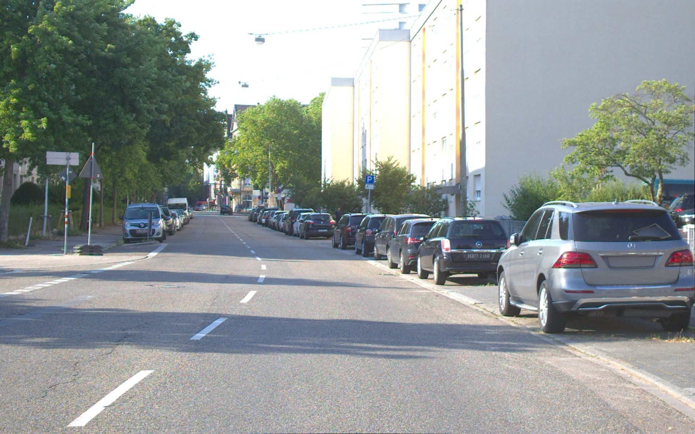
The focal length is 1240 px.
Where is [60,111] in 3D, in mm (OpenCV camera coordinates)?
(-9667, -3421, 42067)

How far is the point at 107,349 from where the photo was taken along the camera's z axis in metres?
13.5

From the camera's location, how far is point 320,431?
8582mm

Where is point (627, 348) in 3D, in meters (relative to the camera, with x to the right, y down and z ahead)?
(3.39, 1.61, 14.87)

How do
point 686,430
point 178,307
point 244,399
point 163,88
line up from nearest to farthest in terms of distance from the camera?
1. point 686,430
2. point 244,399
3. point 178,307
4. point 163,88

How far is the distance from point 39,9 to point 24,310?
26979 mm

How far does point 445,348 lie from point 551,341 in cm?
189

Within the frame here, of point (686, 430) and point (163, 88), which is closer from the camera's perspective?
point (686, 430)

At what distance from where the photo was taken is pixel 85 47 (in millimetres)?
42319

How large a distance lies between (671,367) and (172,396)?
5.67 m

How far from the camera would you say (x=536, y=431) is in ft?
28.9

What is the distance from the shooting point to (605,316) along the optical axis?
15853 mm

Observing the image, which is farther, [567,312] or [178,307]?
[178,307]

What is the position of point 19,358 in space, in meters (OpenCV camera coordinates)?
(-3.33, 1.48, 12.66)

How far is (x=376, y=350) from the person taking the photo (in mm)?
14163

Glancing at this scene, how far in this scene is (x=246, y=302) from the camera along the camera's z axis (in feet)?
67.3

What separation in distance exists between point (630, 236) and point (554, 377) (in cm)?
403

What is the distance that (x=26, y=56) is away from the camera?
4191cm

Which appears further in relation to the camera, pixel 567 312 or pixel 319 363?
pixel 567 312

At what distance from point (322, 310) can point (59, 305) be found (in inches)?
160

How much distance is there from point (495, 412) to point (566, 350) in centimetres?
550

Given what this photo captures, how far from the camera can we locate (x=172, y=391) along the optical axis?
10.4 meters

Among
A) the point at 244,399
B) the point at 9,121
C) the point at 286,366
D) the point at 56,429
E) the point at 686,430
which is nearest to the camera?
the point at 56,429
